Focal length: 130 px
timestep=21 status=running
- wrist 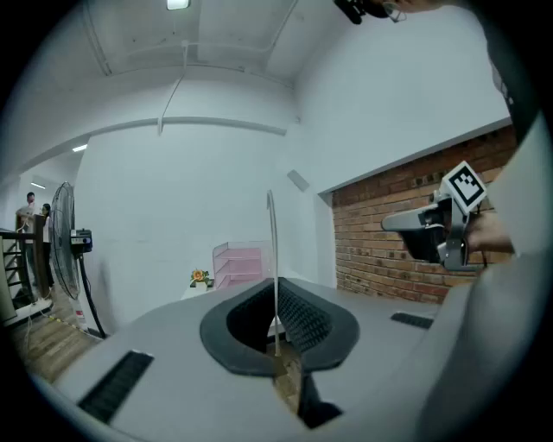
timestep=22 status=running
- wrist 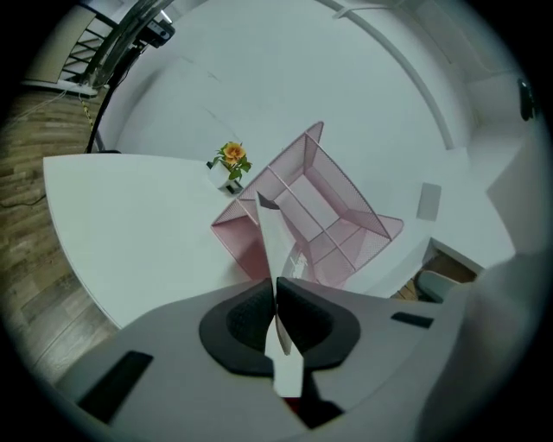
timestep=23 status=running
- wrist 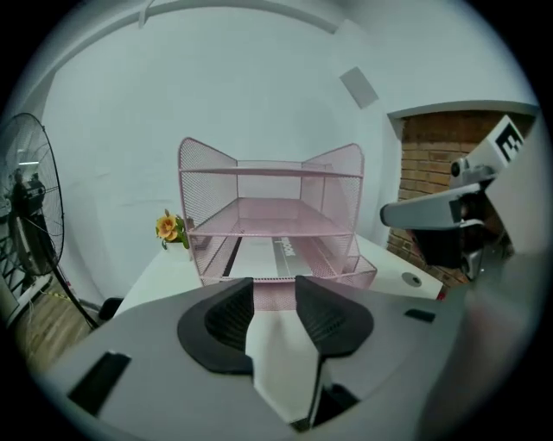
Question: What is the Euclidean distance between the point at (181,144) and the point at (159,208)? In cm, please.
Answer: It's about 50 cm.

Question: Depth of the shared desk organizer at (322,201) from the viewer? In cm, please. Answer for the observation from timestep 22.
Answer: 48 cm.

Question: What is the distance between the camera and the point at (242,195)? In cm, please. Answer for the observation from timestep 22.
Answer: The depth is 21 cm.

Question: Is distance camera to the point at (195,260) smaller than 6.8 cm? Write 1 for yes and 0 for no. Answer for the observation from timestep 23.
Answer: 0

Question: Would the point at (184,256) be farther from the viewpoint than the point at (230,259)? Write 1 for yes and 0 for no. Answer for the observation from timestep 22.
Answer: 0

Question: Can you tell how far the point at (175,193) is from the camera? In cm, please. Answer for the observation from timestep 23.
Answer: About 45 cm from the camera.

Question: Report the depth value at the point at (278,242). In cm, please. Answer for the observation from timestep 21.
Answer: It's roughly 109 cm from the lens.

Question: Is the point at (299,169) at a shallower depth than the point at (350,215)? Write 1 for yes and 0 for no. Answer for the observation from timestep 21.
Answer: 0

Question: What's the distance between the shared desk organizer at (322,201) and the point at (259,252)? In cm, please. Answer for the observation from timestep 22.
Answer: 31 cm

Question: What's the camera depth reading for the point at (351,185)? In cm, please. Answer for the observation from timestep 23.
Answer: Roughly 16 cm from the viewpoint.

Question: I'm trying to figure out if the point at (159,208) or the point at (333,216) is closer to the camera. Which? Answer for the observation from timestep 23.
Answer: The point at (333,216), it seems.

